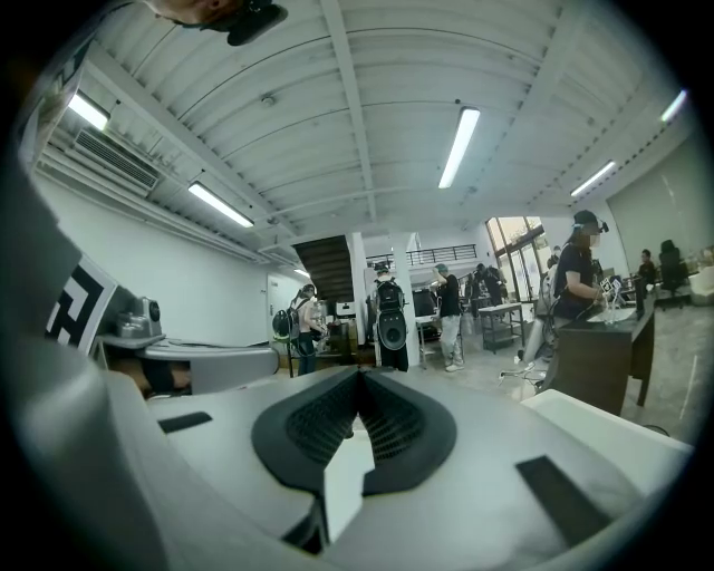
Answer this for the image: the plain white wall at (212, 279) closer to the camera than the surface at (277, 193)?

No.

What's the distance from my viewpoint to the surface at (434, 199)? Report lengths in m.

2.78

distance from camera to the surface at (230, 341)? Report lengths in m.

3.11

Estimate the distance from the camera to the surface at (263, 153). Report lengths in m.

1.54

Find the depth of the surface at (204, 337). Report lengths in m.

2.51

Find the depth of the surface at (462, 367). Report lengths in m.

2.12

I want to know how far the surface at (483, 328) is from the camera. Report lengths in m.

2.68

